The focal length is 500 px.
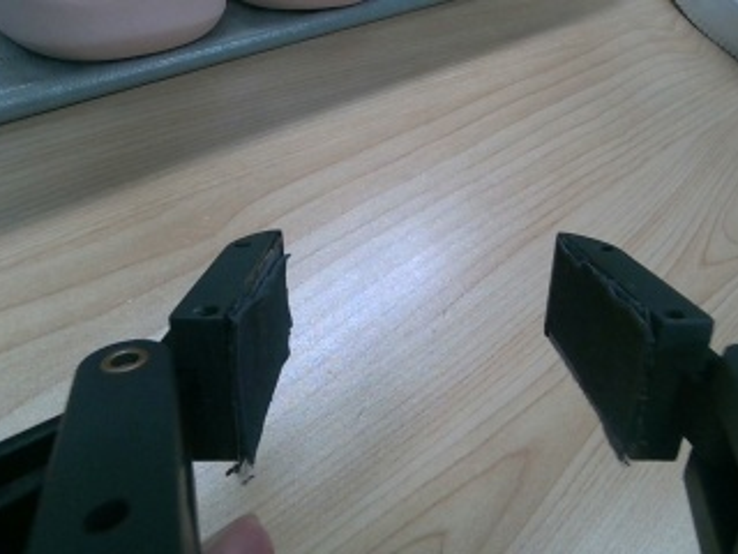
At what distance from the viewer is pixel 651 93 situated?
0.969 feet

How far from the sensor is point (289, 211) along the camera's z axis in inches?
7.49

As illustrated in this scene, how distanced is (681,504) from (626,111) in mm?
209

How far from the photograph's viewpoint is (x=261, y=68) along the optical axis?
0.225m

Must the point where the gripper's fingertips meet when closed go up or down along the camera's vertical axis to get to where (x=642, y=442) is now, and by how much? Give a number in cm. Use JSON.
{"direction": "down", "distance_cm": 3.1}

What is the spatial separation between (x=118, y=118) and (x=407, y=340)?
0.137 m

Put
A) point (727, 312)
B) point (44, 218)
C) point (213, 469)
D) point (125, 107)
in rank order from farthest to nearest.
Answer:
point (727, 312) → point (125, 107) → point (44, 218) → point (213, 469)

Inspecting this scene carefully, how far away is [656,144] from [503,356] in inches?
6.91

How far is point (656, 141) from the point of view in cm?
27.1

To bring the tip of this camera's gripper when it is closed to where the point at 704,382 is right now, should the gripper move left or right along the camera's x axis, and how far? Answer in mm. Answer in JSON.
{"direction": "right", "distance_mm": 41}

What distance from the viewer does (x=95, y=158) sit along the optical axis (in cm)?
18.2

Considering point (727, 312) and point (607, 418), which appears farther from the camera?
point (727, 312)

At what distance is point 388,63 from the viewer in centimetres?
24.9

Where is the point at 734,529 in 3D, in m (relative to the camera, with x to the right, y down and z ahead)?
(0.046, 0.032, 0.060)

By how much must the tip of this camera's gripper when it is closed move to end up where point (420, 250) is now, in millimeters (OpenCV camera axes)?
(12, -6, 88)

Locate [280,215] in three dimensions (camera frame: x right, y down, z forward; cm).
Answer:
(-3.3, -2.3, 18.8)

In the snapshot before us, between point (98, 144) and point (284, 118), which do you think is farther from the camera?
point (284, 118)

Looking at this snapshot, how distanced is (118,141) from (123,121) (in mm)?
11

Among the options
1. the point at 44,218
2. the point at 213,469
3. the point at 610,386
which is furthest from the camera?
the point at 44,218

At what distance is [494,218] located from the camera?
213 millimetres

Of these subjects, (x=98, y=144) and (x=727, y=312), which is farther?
(x=727, y=312)

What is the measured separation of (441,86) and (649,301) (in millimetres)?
199

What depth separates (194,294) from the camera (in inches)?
3.34

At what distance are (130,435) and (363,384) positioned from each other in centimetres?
10.6

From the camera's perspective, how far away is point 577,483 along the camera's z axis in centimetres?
16.1

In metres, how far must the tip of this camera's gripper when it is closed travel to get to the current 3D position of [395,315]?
0.073

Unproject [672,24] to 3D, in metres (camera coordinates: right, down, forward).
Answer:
(0.219, -0.182, 0.350)
